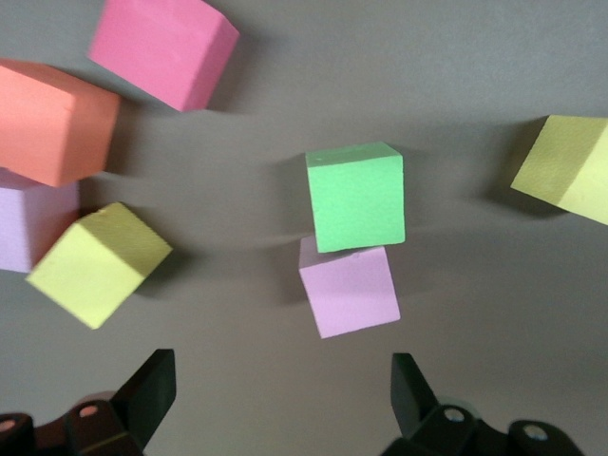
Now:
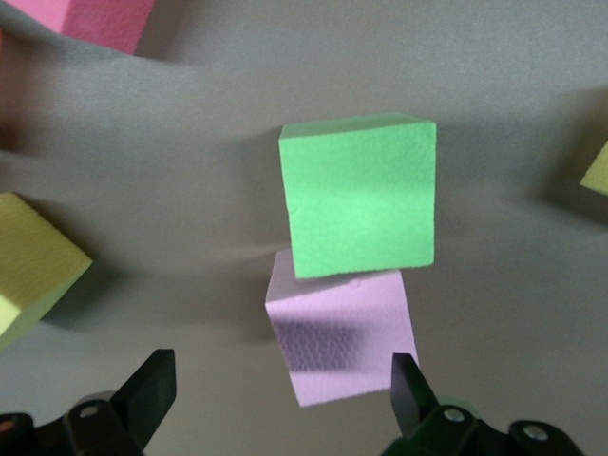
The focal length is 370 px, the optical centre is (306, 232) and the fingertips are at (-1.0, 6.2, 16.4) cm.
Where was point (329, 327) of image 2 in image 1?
[340, 284]
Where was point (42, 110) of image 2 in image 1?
[141, 146]
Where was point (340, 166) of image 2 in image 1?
[345, 183]
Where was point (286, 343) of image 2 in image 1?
[312, 295]
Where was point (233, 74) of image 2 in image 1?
[270, 119]
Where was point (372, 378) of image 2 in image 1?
[369, 318]
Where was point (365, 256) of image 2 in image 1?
[361, 237]
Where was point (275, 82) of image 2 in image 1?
[299, 123]
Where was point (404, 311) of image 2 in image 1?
[387, 272]
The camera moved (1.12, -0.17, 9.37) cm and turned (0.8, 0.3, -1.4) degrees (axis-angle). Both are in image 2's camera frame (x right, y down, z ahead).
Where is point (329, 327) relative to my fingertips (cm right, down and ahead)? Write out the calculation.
Same point in image 1: (340, 284)
Lens distortion: small
With the camera's turn undone = (340, 284) rotated by (-0.8, -0.3, 1.4) degrees = (337, 290)
Shift in y = 290 - 327 = -37 px
Pixels from centre = 290 - 232 = 58 px
Depth = (focal length · move down - pixels from centre · move ahead) / shift = (370 · (-0.17) - 58 · 9.37) / (-37) = (-62.9 - 543.46) / (-37) = -606.36 / (-37) = 16.4 cm
Right of the camera = (x - centre x) · depth / focal length = (329 - 306) · 16.4 / 370 = 1.0 cm
Down from the camera = (y - centre y) · depth / focal length = (327 - 232) · 16.4 / 370 = 4.2 cm
From the fingertips = (right, down, depth) - fingertips = (1.0, 4.2, 16.4) - (-1.0, 6.2, 16.4) = (2.0, -2.0, 0.0) cm
Between the fingers? no
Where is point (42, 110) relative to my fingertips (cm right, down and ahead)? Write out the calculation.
Same point in image 1: (141, 146)
Lens distortion: small
With the camera's turn undone = (141, 146) rotated by (-0.8, -0.3, 1.4) degrees = (141, 147)
Shift in x = 141 - 42 = 99 px
Pixels from centre = 141 - 306 = -165 px
Depth = (focal length · move right - pixels from centre · move ahead) / shift = (370 · 1.12 - (-165) · 9.37) / 99 = (414.4 - (-1546.05)) / 99 = 1960.45 / 99 = 19.8 cm
Right of the camera ≈ -14.4 cm
Down from the camera ≈ -6.6 cm
From the fingertips = (right, down, depth) - fingertips = (-14.4, -6.6, 19.8) - (-1.0, 6.2, 16.4) = (-13.4, -12.8, 3.4) cm
Between the fingers? no
